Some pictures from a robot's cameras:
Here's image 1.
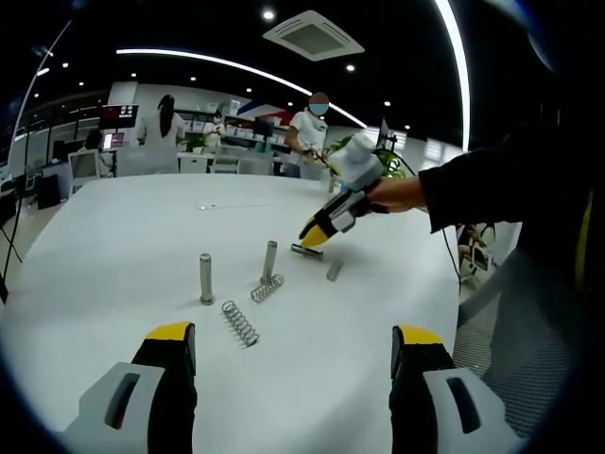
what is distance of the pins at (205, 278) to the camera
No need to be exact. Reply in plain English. 0.18 m.
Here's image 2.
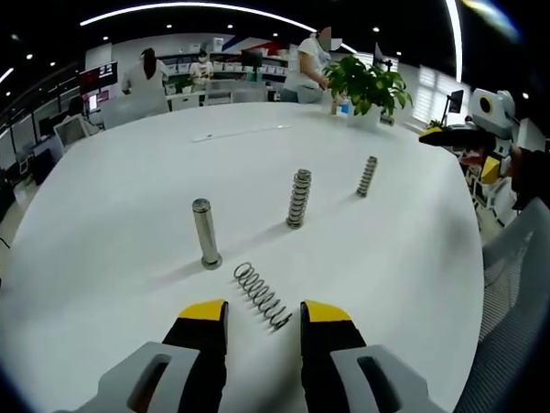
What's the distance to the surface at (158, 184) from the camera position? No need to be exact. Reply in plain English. Estimated at 0.24 m.
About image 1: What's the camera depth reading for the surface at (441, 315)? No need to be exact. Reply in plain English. It's about 0.25 m away.
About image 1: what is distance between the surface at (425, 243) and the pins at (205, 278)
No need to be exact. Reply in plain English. My estimate is 0.71 m.
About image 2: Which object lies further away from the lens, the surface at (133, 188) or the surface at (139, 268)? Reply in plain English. That's the surface at (133, 188).
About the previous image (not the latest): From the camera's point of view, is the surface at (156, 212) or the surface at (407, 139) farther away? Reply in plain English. The surface at (407, 139) is further.
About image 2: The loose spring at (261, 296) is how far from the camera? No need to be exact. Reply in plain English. Roughly 0.13 m.
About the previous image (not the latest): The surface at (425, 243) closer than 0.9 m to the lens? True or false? true
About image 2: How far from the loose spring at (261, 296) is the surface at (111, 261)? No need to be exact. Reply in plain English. They're about 0.14 m apart.
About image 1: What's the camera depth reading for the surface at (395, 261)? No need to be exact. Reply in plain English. I'd estimate 0.41 m.
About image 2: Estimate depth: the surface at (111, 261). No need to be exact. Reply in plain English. Around 0.13 m.
